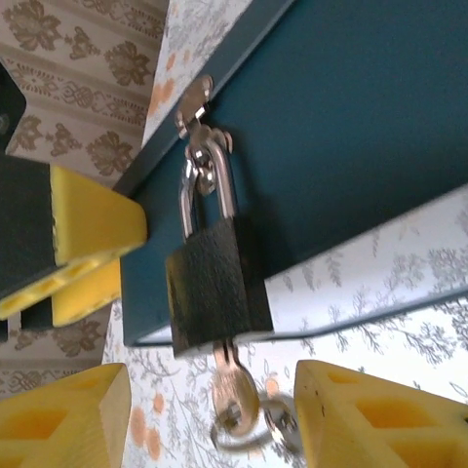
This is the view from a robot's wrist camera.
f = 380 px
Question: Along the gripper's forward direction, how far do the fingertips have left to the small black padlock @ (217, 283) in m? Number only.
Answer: 0.009

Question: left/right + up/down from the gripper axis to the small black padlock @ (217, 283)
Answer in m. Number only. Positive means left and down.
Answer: (-0.001, -0.022)

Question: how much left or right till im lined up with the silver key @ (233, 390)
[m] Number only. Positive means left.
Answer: -0.005

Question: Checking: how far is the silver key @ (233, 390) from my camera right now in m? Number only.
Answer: 0.088

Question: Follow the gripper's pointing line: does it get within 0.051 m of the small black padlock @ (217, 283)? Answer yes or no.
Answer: Yes

